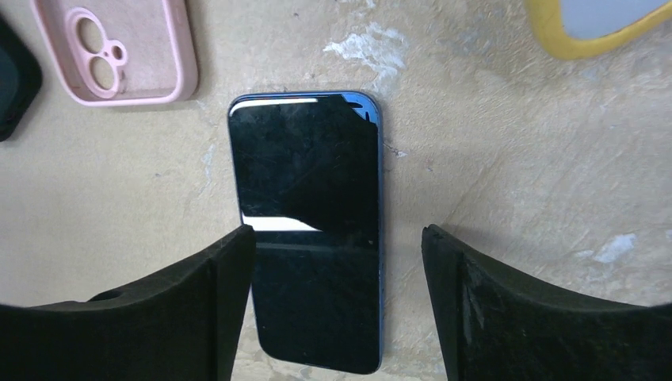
Question: I wonder if the spot at pixel (624, 53) is further away from the camera than the empty pink phone case at (119, 50).
Answer: no

Question: Give me the range from the camera to the bare blue phone at (305, 230). [millimetres] Leave out the unit.
Answer: 166

Question: The bare blue phone at (305, 230) and the empty pink phone case at (119, 50): distance, in millimetres? Leave out the unit.
Answer: 127

